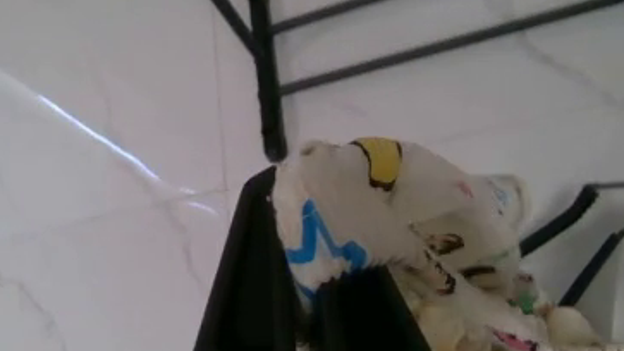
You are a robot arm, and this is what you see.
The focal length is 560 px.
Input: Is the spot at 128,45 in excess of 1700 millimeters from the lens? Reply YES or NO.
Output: NO
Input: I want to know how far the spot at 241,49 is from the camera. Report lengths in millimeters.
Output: 1159 millimeters
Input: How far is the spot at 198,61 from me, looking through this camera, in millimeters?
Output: 1179 millimeters
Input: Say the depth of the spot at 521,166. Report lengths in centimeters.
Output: 93.3 centimeters
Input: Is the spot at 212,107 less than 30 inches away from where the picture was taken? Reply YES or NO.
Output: NO
